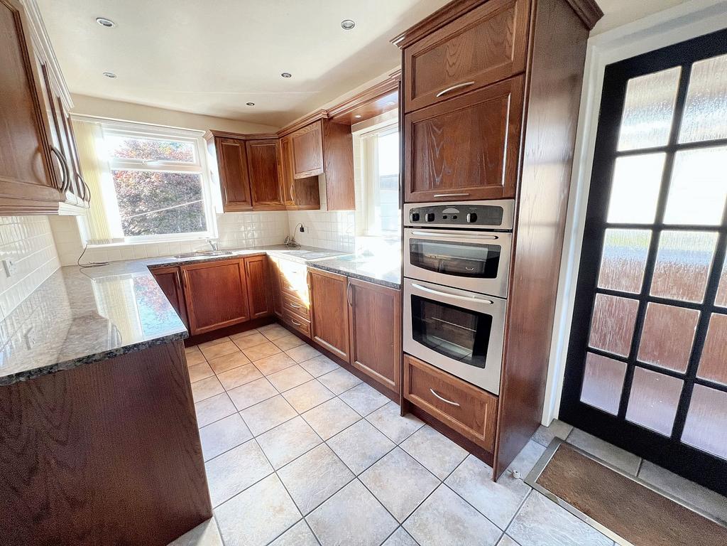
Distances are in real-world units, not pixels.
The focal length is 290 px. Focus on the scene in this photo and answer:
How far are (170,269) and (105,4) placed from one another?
1.94 meters

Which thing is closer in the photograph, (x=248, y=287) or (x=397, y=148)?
(x=397, y=148)

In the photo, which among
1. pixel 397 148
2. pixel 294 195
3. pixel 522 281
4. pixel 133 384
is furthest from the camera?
pixel 294 195

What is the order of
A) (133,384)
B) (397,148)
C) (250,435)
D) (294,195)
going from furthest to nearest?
(294,195), (397,148), (250,435), (133,384)

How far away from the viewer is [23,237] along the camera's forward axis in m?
1.83

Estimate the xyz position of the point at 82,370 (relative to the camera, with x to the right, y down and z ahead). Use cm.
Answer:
(-93, 32, 97)

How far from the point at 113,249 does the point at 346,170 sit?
2.47 m

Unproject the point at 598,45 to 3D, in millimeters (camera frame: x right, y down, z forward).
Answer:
(1115, -1081, 1398)

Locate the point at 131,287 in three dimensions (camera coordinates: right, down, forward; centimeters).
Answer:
(-149, 9, 189)

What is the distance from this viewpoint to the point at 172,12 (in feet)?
5.27

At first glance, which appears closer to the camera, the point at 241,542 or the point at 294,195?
the point at 241,542

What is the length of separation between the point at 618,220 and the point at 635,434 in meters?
1.16

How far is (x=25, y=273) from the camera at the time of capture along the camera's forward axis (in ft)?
5.86

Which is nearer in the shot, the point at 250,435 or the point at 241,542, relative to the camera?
the point at 241,542

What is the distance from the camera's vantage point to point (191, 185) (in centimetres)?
345

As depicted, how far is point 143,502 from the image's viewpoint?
116cm

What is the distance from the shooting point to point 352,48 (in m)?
2.03

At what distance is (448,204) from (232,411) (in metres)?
1.95

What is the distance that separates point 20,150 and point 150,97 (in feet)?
7.62

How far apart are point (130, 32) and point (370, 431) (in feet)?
9.28

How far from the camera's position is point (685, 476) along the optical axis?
1472 millimetres

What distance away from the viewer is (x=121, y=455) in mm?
1084

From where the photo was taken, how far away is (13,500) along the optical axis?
36.2 inches
